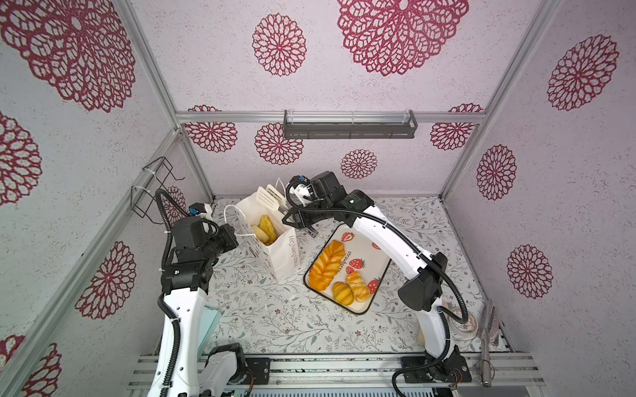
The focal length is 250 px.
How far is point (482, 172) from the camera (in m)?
1.019
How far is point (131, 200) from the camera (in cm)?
70.9
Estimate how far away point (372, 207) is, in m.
0.582
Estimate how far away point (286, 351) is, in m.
0.801
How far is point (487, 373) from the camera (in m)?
0.736
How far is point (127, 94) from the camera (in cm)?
73.3
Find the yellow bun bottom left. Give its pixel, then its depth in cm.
(343, 293), 87.4 cm
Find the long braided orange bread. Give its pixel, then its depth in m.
(325, 269), 0.955 m
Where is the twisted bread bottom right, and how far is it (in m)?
(361, 292), 0.881 m
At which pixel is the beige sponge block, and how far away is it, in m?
(421, 341), 0.781 m
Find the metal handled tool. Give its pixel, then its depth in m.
(489, 309), 0.863 m
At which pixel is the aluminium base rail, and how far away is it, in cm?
(288, 371), 76.7 cm
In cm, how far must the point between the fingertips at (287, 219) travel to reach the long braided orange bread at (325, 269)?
29.1
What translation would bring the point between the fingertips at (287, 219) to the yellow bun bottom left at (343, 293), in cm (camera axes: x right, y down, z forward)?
18.7, 26.3, 9.7
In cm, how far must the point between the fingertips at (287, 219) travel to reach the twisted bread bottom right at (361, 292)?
37.7
